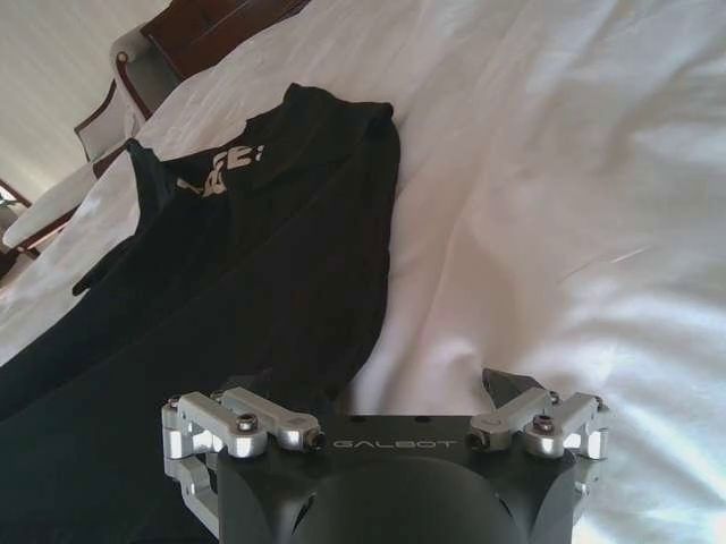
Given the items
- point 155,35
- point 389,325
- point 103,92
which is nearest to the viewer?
point 389,325

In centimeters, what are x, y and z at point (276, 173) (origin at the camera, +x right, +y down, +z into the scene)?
(-9.7, -12.0, 52.8)

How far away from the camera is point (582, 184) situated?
0.248 meters

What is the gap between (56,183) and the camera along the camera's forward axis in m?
3.921

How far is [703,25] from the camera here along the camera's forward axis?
0.989 feet

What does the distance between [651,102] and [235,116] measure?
720 mm

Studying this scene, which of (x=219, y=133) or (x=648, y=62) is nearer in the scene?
(x=648, y=62)

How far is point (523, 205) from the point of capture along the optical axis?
262 millimetres

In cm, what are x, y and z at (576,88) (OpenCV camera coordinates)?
(15.6, -13.2, 31.3)

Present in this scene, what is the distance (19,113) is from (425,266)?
4.435 m

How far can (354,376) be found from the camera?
0.263 metres

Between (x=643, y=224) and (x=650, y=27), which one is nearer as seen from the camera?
(x=643, y=224)

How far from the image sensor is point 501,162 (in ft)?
0.980

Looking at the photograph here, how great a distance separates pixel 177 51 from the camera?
2.879m

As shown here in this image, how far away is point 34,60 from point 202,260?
394.1cm

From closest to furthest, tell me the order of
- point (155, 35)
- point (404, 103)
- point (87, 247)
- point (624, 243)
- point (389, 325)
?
1. point (624, 243)
2. point (389, 325)
3. point (404, 103)
4. point (87, 247)
5. point (155, 35)

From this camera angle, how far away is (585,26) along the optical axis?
358mm

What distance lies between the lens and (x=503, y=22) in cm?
50.7

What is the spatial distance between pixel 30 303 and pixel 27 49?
3.642 meters

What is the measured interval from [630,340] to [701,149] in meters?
0.126

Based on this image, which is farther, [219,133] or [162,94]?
[162,94]

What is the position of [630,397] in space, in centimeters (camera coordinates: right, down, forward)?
(10.9, 4.9, 17.6)

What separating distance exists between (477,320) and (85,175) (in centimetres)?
385.2
